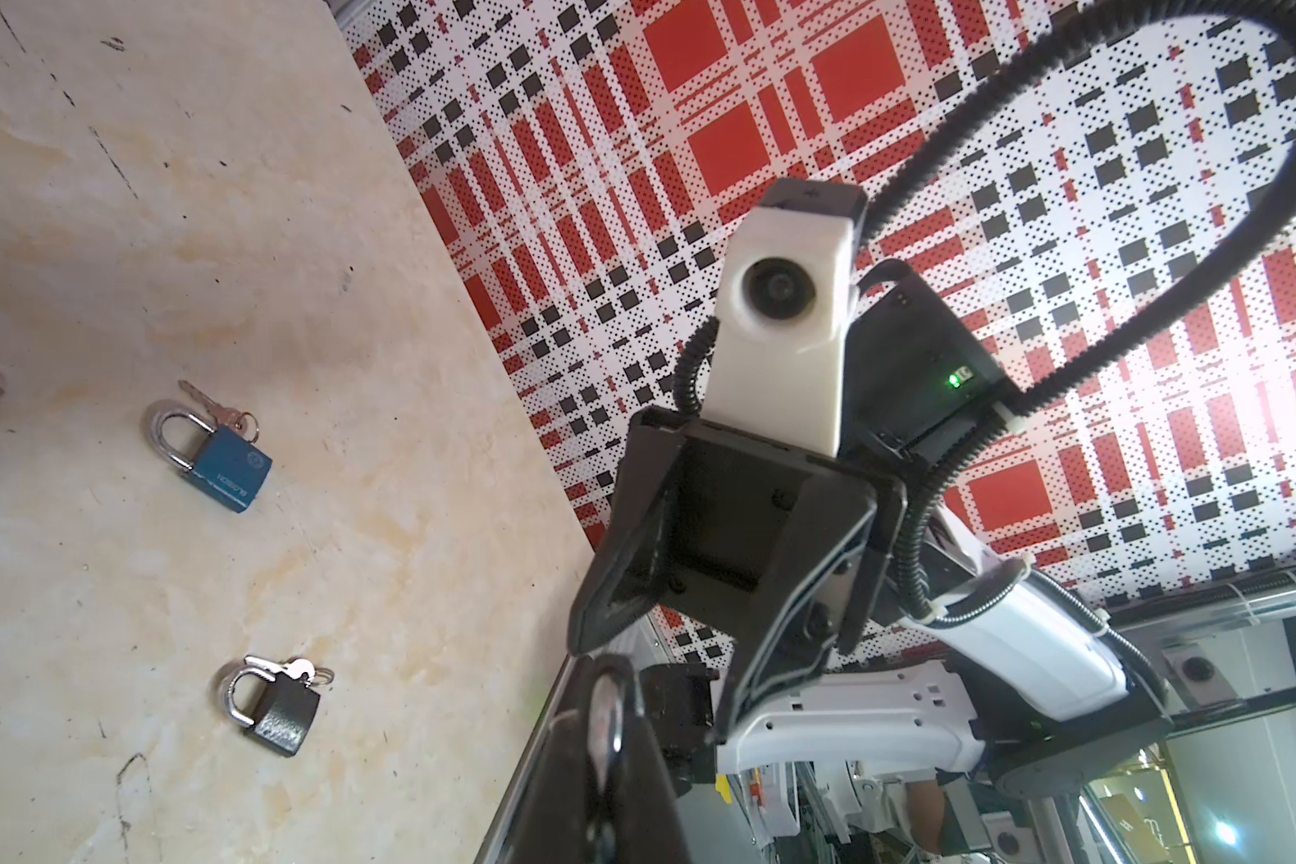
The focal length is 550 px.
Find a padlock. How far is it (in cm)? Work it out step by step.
Position in the image: (229, 469)
Opposite edges: (186, 478), (221, 426)
Span in the image = √((221 − 186)² + (478 − 426)²) = 63 px
True span ≈ 3.3 cm
Distance from the camera = focal length × true span / span in the image = 550 × 3.3 / 63 = 28.8 cm
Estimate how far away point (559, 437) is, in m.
0.767
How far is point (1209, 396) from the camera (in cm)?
57.6
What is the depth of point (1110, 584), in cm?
65.4
